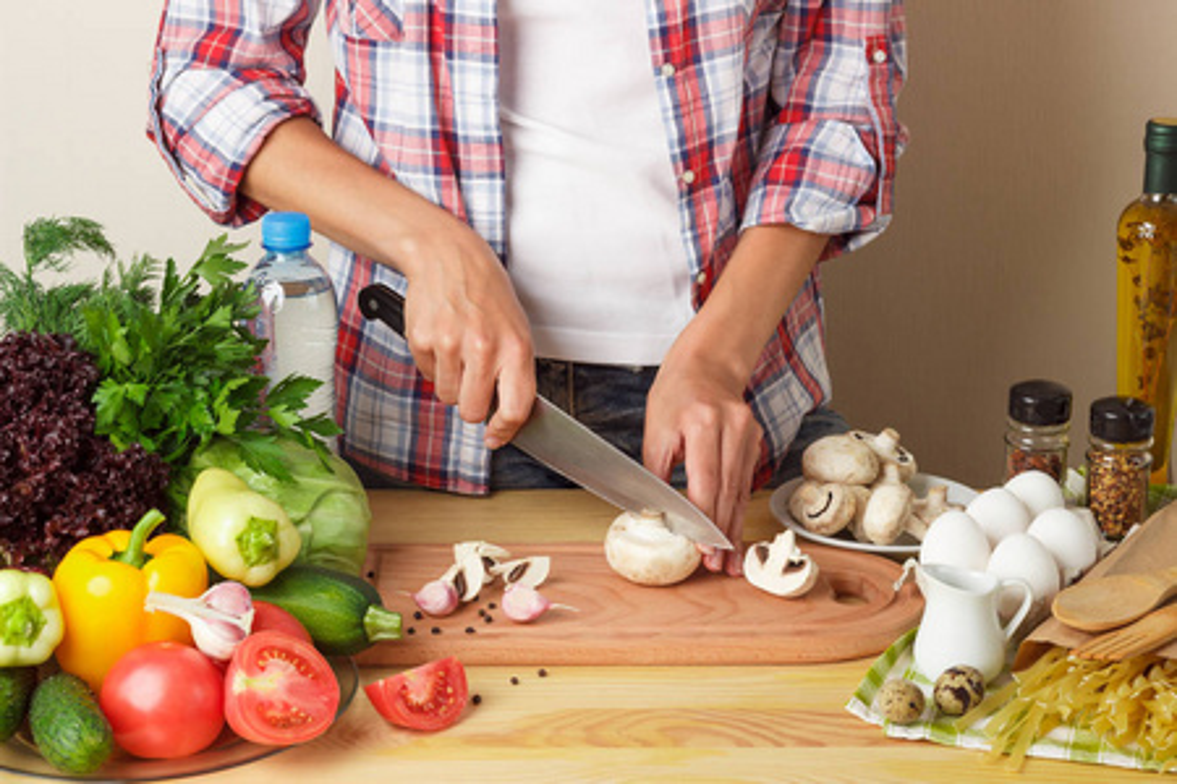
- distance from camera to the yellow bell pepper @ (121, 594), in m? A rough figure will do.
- About 1.3 m
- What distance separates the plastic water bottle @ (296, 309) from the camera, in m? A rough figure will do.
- About 1.6 m
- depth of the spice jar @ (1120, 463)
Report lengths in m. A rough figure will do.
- About 1.6 m
